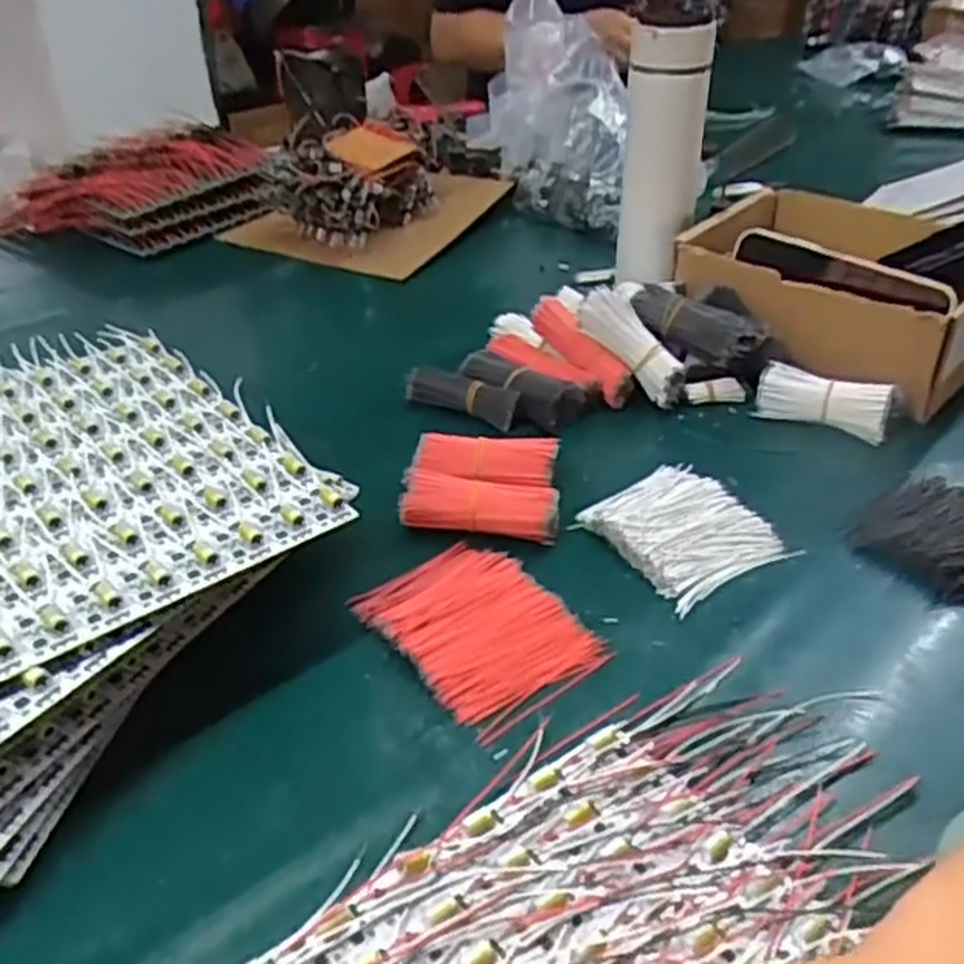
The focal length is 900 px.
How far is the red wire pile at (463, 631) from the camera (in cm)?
47.4
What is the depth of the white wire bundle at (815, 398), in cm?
62.0
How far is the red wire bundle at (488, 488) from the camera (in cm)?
55.7
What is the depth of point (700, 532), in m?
0.53
